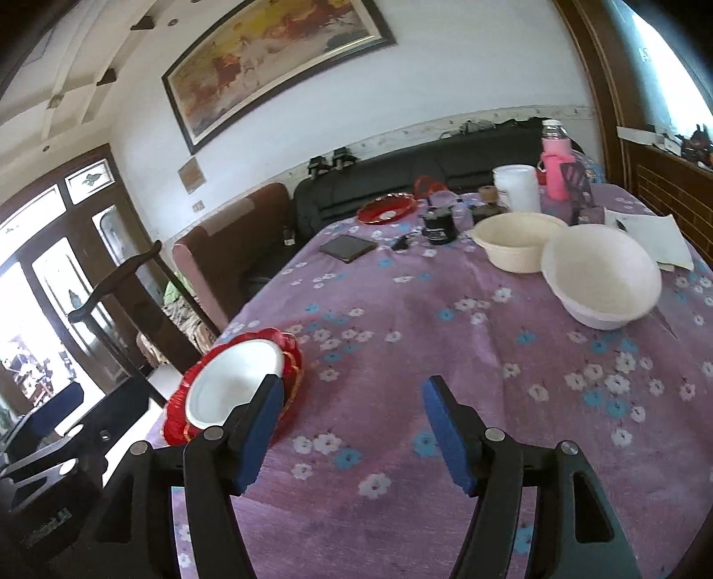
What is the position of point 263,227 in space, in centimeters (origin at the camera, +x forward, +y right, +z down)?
(164.4, -57.2, -51.4)

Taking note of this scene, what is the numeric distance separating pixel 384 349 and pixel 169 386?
2.317 meters

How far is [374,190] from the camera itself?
1.498 meters

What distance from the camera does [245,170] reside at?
189.5cm

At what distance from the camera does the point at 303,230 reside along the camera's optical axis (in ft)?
5.657

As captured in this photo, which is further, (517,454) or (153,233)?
(153,233)

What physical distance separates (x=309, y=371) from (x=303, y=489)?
0.151m

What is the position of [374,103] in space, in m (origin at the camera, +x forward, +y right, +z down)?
(1.369, 0.138, -1.283)

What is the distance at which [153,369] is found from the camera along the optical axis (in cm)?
224.3

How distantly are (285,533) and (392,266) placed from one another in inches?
16.55

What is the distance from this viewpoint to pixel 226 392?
31.2cm

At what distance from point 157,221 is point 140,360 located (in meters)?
1.630

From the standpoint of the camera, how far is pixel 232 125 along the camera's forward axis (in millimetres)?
1656

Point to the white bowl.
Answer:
[601, 278]

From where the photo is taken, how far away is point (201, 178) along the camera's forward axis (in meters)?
2.040

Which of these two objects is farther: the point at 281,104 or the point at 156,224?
the point at 156,224

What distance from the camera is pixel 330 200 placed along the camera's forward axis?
160.6 cm

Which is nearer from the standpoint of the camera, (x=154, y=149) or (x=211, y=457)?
(x=211, y=457)
